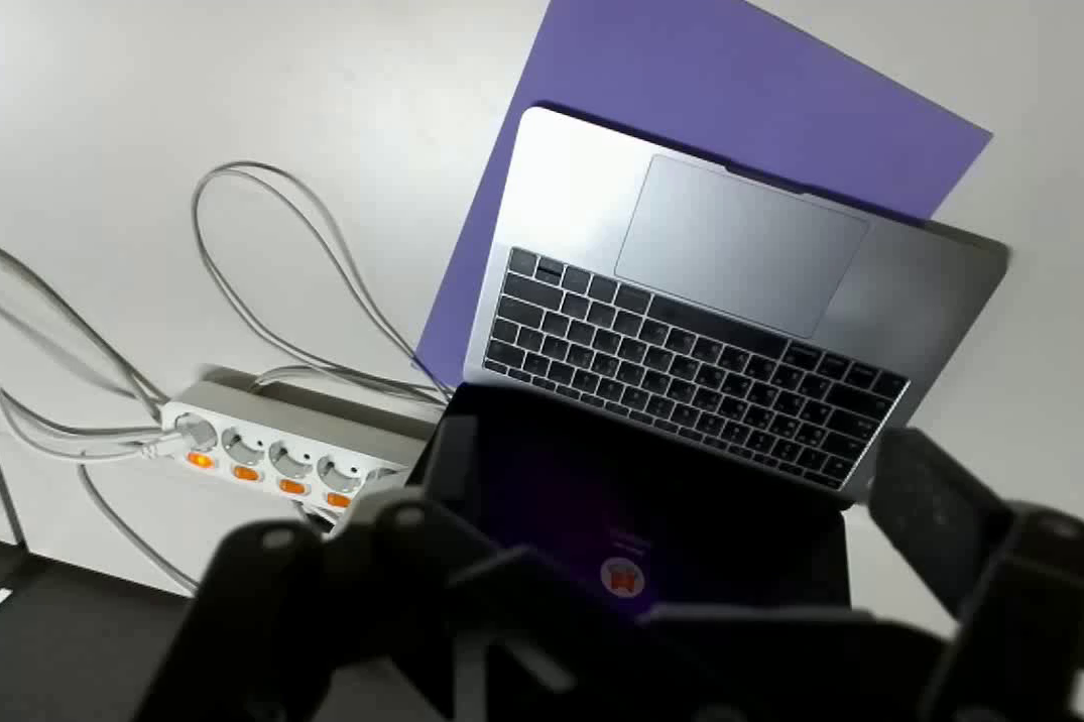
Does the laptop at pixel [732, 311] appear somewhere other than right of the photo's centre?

no

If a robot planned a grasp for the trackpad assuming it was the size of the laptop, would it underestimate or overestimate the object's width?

overestimate

